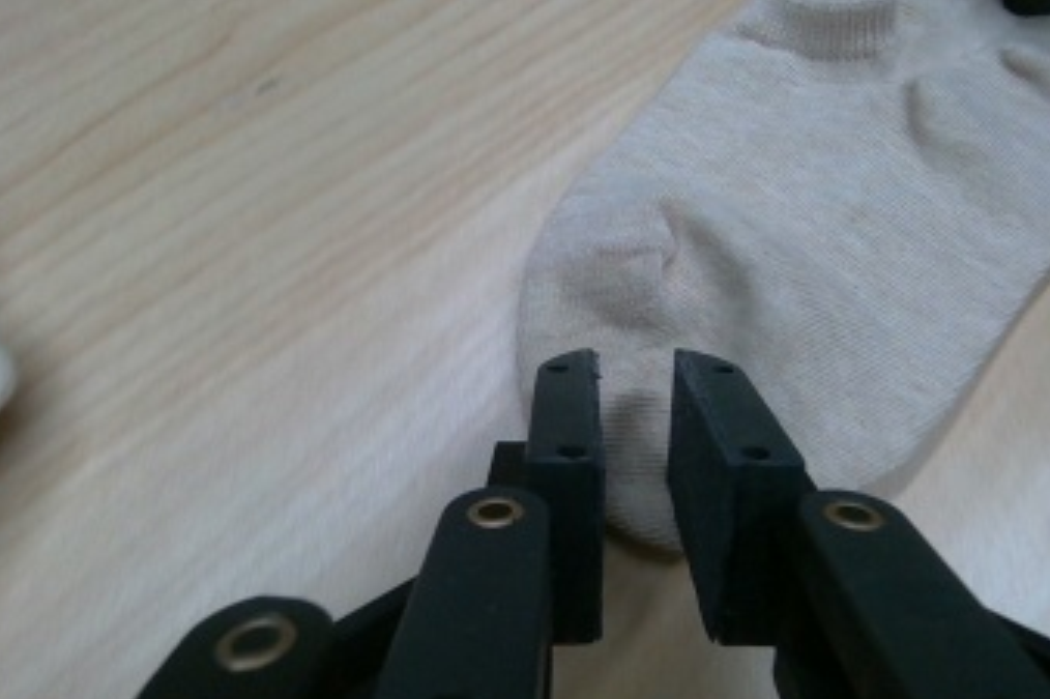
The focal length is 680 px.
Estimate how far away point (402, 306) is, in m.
0.13
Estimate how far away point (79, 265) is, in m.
0.13
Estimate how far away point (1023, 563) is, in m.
0.10
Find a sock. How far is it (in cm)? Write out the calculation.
Location: (818, 225)
Opposite edges: (653, 101), (992, 349)
Span in the image = √((992 − 653)² + (349 − 101)²) = 420 px
True span ≈ 7.9 cm
Depth = focal length × true span / span in the image = 680 × 7.9 / 420 = 12.8 cm
